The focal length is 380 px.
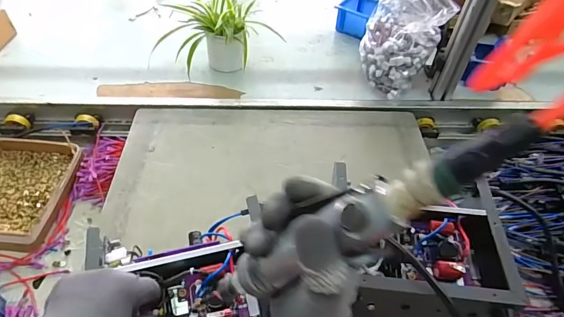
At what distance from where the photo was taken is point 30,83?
33.17 inches

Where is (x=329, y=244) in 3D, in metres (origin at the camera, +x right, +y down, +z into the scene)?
(0.031, 0.056, 0.250)

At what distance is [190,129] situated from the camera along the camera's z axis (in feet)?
2.51

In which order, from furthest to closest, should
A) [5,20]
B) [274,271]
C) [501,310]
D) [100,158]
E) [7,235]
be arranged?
1. [5,20]
2. [100,158]
3. [7,235]
4. [501,310]
5. [274,271]

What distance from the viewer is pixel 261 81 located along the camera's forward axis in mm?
871

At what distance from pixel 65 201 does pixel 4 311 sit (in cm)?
20.2

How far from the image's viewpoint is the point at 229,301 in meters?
0.42

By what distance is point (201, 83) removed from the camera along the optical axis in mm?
860

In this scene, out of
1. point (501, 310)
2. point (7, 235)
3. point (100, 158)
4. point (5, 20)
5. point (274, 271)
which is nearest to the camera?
point (274, 271)

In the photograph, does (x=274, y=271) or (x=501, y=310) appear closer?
(x=274, y=271)

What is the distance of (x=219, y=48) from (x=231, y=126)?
19.6 cm

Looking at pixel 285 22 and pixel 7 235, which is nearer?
pixel 7 235

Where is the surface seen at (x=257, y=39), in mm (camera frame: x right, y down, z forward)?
(-67, -315, 989)

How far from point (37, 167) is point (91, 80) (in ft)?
0.75

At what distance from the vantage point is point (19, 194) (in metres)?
0.70

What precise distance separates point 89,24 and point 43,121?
0.36 m

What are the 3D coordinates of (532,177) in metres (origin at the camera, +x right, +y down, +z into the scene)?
(0.479, 0.036, 0.741)

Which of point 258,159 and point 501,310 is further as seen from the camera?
point 258,159

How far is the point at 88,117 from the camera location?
80.2 centimetres

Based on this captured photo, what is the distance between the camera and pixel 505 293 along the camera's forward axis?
412 millimetres

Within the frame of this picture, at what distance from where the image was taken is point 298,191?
287 mm

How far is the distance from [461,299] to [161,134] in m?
0.58

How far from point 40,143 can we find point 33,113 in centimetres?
9.0
